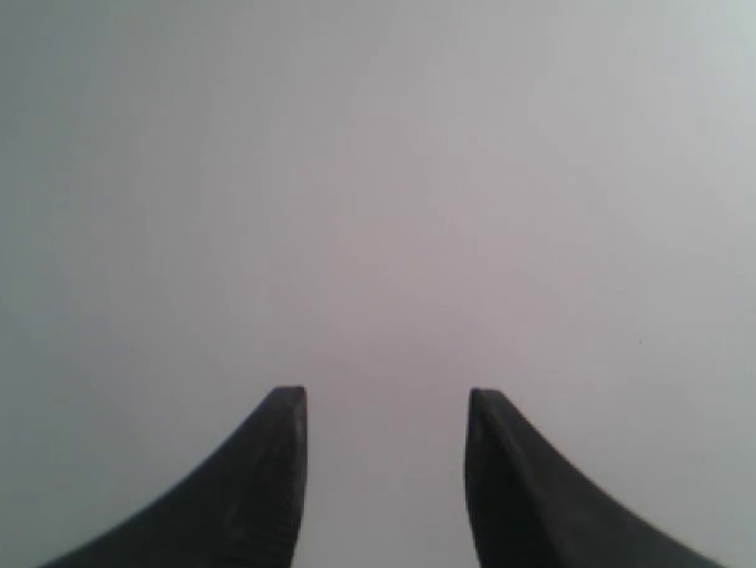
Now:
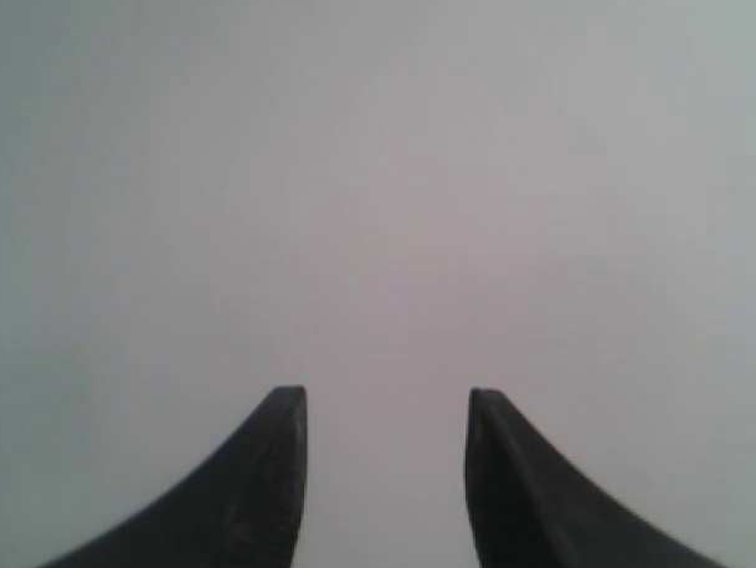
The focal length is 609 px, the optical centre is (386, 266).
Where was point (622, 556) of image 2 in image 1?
on the gripper
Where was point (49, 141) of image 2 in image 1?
out of view
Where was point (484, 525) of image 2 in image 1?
on the gripper
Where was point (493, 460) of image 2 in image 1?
on the gripper
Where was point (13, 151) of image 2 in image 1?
out of view
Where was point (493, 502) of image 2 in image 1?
on the gripper
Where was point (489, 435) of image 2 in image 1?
on the gripper
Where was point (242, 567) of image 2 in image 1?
on the gripper
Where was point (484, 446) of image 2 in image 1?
on the gripper
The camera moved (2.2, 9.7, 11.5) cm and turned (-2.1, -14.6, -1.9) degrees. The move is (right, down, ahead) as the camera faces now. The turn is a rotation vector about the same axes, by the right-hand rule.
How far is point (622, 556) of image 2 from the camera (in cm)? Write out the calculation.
Same point in image 1: it moves with the camera, so can't triangulate
Depth by eye: about 6.6 cm
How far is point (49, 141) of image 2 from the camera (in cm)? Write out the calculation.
Same point in image 1: out of view, so can't triangulate
Depth by eye: about 33.9 cm
